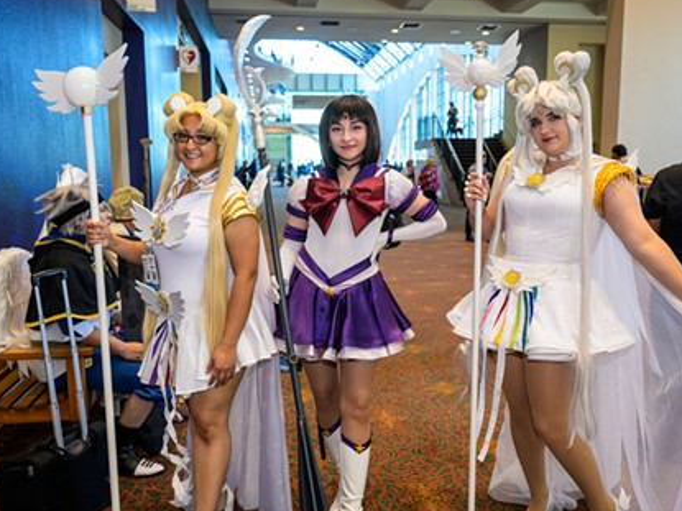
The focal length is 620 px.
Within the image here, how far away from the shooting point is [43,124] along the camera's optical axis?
12.3 ft

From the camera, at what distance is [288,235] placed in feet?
7.41

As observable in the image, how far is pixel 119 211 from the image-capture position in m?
3.12

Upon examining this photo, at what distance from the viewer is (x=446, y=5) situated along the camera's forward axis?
13.7 meters

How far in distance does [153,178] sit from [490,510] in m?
6.05

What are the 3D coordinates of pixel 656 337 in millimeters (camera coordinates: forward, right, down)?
(2125, 1094, 285)

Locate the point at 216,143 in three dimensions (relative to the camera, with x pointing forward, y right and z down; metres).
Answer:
(2.00, -0.40, -0.36)

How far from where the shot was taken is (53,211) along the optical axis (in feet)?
8.66

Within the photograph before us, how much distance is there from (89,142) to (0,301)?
50.7 inches

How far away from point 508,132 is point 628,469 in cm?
1616

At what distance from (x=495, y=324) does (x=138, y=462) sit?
67.8 inches

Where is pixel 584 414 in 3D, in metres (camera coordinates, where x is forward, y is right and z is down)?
(1.96, 0.77, 0.50)

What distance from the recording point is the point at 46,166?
12.4 feet

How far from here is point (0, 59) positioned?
318cm

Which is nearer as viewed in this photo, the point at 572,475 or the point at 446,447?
the point at 572,475

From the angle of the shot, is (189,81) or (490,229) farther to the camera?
(189,81)

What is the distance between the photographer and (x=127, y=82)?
642 centimetres

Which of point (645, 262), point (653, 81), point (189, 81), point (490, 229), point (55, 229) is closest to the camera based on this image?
point (645, 262)

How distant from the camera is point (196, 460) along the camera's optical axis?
205 centimetres

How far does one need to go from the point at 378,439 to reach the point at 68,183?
1.86 metres

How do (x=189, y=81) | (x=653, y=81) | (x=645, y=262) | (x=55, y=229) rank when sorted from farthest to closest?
(x=189, y=81)
(x=653, y=81)
(x=55, y=229)
(x=645, y=262)

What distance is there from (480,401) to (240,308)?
0.83 meters
